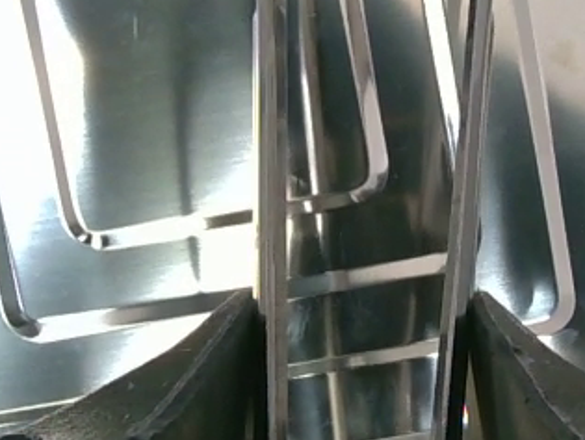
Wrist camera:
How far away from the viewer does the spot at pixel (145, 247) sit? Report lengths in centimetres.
I'd estimate 20 centimetres.
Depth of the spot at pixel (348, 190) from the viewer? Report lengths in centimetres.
Approximately 20 centimetres.
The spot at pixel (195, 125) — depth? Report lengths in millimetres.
Estimated at 199 millimetres.
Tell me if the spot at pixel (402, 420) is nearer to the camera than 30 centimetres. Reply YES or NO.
YES
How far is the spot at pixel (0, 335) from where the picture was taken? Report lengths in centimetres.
21 centimetres.
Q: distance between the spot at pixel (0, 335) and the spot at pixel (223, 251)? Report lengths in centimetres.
About 7 centimetres.
